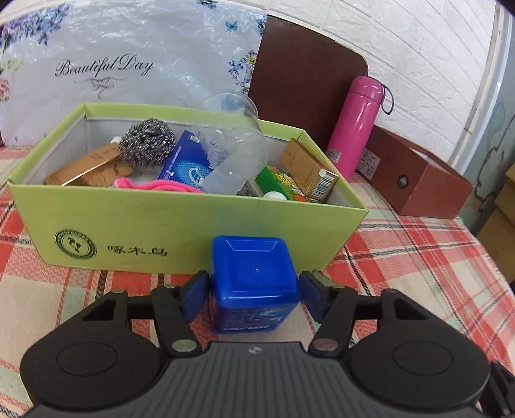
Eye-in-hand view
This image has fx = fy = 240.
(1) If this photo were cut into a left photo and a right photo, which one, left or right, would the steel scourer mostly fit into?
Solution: Left.
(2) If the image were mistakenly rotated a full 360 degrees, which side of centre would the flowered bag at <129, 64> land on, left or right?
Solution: Left.
